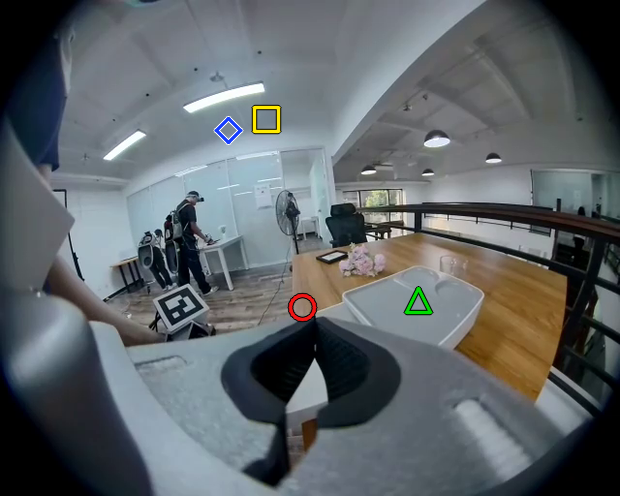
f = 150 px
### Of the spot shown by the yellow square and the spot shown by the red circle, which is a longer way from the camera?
The spot shown by the yellow square.

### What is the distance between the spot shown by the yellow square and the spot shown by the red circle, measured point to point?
3.73 m.

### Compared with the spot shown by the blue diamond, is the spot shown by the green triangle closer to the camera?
Yes.

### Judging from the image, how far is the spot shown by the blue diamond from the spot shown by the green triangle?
4.01 m.

